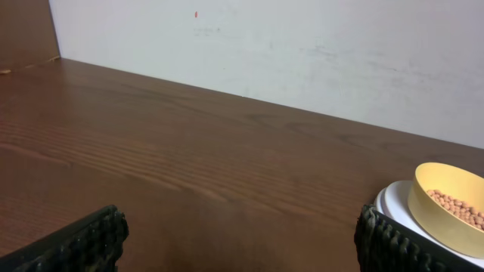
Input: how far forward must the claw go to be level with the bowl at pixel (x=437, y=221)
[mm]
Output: I'd say 125mm.
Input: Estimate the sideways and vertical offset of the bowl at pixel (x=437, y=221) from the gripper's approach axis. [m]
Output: Shift 0.210m right and 0.127m down.
